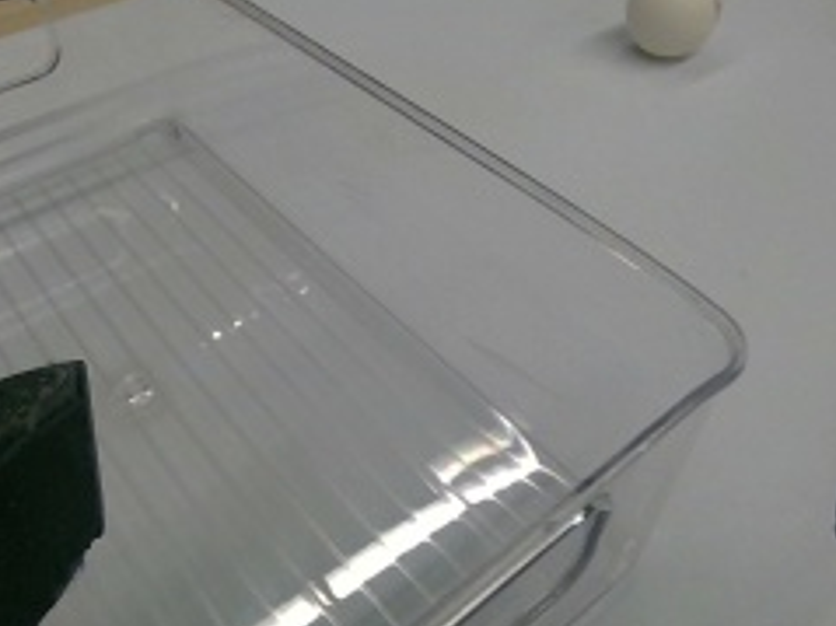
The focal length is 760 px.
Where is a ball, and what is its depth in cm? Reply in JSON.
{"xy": [673, 12], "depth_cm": 32.8}
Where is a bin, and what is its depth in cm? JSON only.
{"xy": [187, 354], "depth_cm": 23.9}
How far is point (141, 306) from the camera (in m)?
0.254
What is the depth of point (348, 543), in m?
0.195
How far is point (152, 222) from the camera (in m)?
0.284
